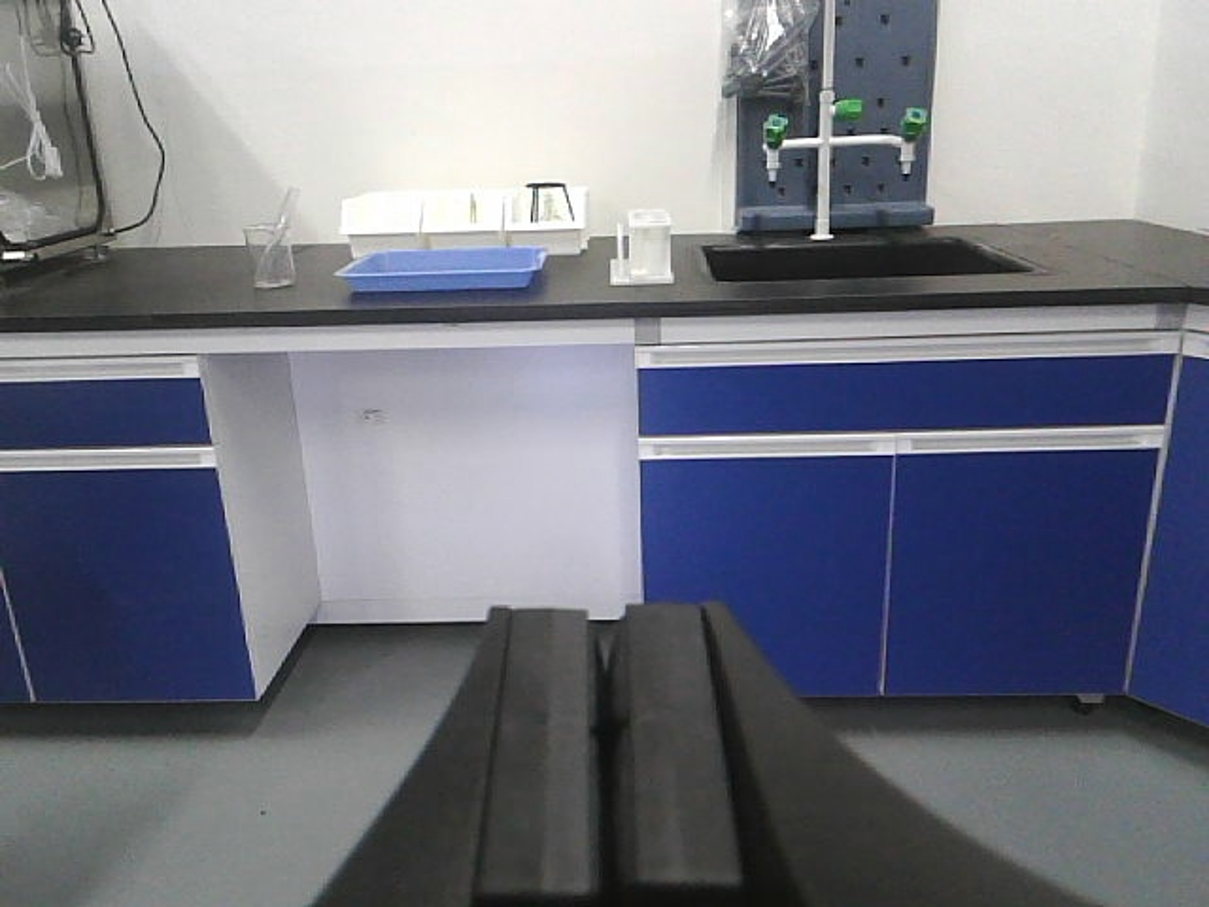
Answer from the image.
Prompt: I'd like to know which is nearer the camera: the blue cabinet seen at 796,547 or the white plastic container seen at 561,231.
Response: blue cabinet

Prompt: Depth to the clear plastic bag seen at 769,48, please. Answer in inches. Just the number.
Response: 72.8

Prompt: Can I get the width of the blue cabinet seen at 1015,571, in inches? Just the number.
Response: 15.0

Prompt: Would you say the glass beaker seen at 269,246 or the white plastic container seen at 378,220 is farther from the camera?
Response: white plastic container

